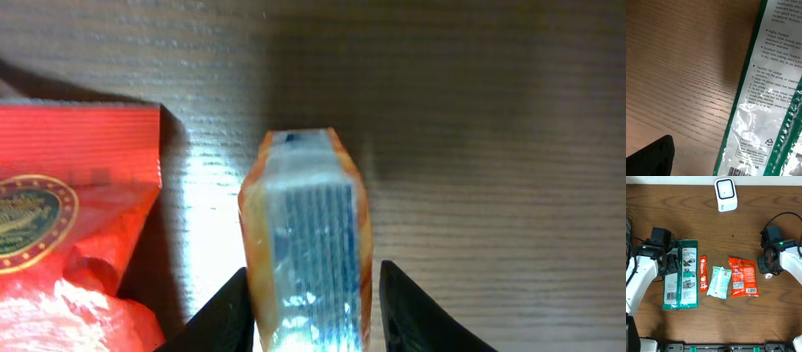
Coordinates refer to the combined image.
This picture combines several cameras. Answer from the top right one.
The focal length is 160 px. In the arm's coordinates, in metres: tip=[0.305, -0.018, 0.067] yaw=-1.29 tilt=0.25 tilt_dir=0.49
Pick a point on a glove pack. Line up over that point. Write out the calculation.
Glove pack: pixel (800, 88)
Where the gripper would land: (740, 108)
Error right in the picture: about 0.056 m
Error up in the picture: about 0.022 m
Picture right, in the arm's axes = (cos(yaw), sin(yaw)) = (cos(-1.29), sin(-1.29)) = (0.277, -0.961)
Picture up, in the arm's axes = (-sin(yaw), cos(yaw)) = (0.961, 0.277)
Move = error right * picture right + error up * picture up = 0.056 * (0.277, -0.961) + 0.022 * (0.961, 0.277) = (0.037, -0.048) m
Target = tip + move = (0.305, -0.018) + (0.037, -0.048) = (0.342, -0.066) m
Distance to move = sqrt(0.037^2 + (-0.048)^2) = 0.061 m
Lined up before the move (within 0.02 m)? 0.061 >= 0.02, so no
